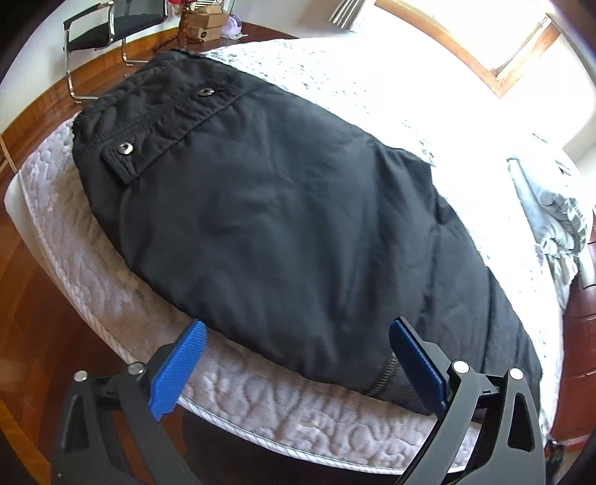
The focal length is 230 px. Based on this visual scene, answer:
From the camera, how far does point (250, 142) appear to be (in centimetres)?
16.2

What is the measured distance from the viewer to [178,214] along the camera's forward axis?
12.8 centimetres

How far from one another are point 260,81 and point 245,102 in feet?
0.151

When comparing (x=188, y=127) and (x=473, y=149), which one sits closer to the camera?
(x=188, y=127)

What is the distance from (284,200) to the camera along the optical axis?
0.156m

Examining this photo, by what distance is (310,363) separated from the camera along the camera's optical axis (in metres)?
0.142

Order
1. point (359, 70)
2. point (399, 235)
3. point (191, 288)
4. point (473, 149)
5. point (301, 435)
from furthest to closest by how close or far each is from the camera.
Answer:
point (473, 149)
point (359, 70)
point (399, 235)
point (301, 435)
point (191, 288)

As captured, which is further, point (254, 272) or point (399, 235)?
point (399, 235)

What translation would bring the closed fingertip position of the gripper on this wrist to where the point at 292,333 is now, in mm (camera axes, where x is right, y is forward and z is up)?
(-3, 8, -16)

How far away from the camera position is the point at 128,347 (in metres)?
0.130

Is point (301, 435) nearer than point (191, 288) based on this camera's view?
No

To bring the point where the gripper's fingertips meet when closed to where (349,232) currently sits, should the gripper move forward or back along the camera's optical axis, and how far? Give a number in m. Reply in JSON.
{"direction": "forward", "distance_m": 0.038}

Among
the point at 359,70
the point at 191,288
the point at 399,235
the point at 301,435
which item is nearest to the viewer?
the point at 191,288

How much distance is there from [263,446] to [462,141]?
3.483 feet

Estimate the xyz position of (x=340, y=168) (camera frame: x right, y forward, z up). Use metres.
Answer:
(0.036, 0.180, 0.072)

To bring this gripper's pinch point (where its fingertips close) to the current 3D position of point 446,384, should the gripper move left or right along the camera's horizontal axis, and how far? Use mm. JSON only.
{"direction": "right", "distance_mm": 53}

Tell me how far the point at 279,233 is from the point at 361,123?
0.292m

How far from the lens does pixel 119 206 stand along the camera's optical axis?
0.120 metres

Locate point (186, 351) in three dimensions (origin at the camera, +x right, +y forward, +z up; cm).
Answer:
(-5.0, 8.7, -4.4)

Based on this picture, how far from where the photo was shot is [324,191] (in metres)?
0.168

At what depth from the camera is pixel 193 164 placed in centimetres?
14.1

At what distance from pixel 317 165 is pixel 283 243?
0.074 metres

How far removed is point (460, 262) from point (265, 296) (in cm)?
22.2

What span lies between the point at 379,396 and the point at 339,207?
0.160 metres

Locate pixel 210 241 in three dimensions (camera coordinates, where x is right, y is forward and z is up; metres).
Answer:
(-0.052, 0.130, 0.007)

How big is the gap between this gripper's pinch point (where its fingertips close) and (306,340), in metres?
0.025

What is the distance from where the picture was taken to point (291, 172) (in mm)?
164
